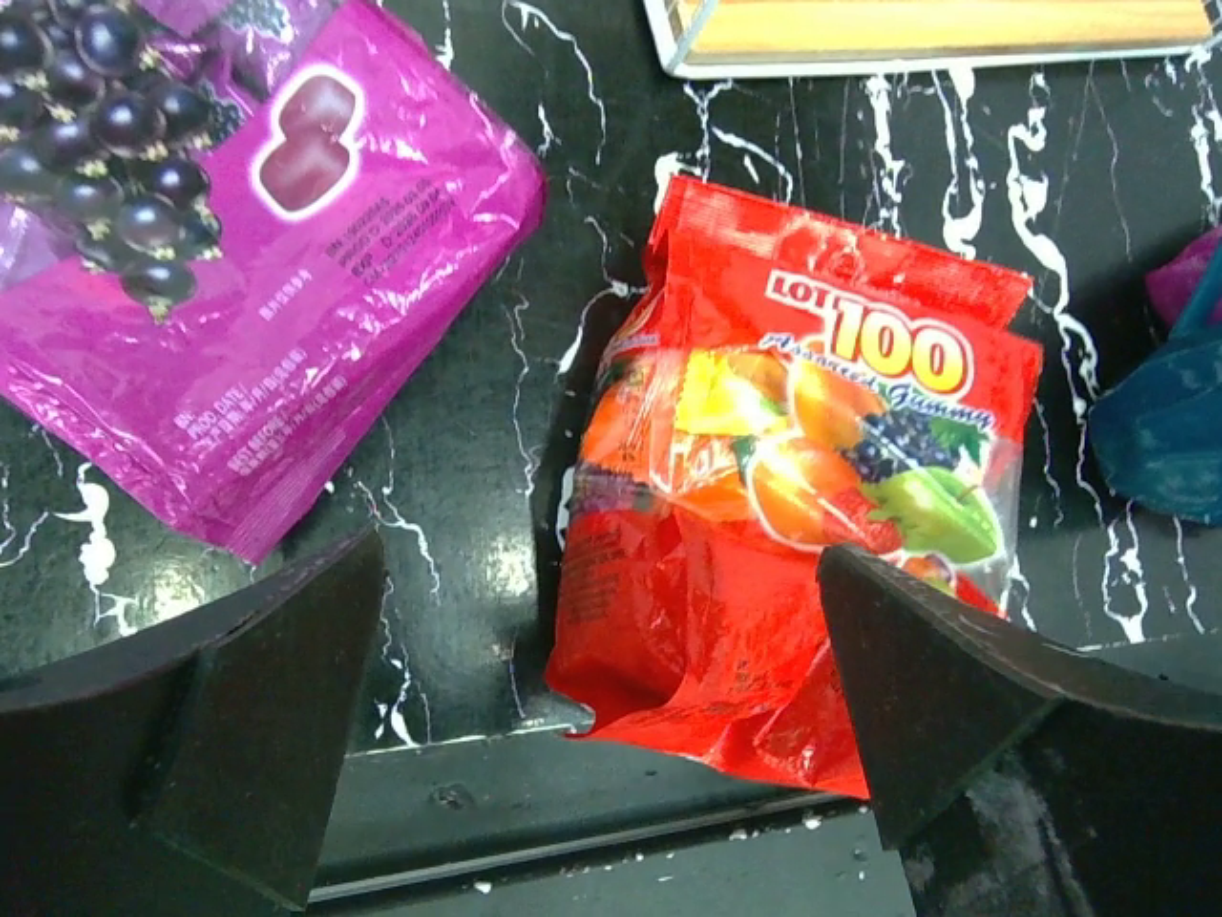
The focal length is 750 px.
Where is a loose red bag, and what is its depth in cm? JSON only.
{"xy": [793, 516], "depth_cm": 21.2}
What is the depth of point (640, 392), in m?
0.21
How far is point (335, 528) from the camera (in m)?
0.23
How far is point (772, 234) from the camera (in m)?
0.24
